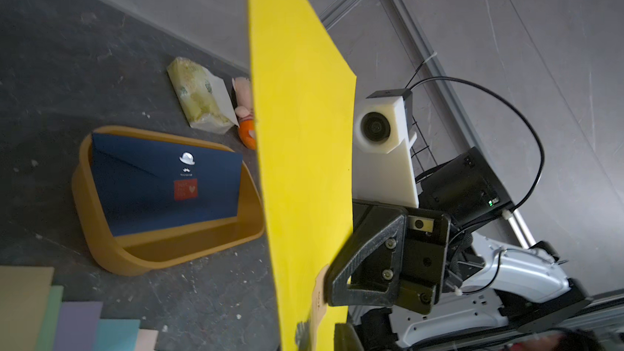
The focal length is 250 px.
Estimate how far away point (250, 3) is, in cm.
4.9
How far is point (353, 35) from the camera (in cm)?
78.9
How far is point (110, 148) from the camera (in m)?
0.266
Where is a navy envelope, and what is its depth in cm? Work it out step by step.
Pixel: (149, 188)
Edge pixels: (159, 229), (167, 142)
Apparent size = √((167 - 159)² + (229 - 142)²) = 87 px
True size ≈ 10.8 cm
Distance from the camera = focal length · true size / apparent size = 250 · 10.8 / 87 = 31.0 cm
